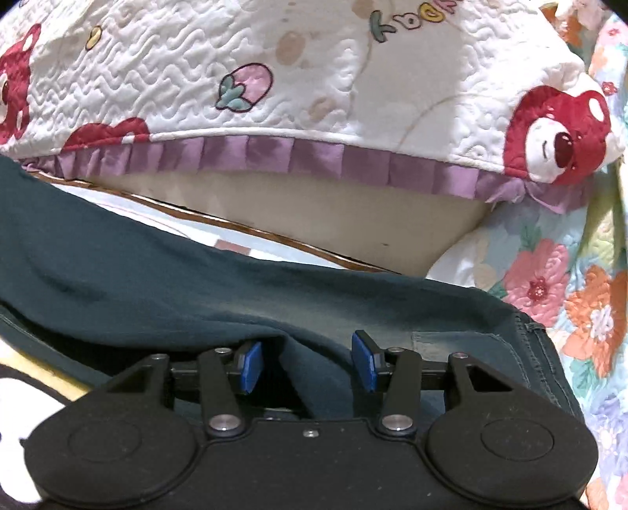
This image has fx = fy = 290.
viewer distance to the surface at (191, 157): 34.9 cm
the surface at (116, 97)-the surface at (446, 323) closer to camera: the surface at (446, 323)
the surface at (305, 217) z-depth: 39.5 cm
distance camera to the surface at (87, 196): 33.0 cm
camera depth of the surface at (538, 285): 36.3 cm
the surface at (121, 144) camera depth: 33.8 cm
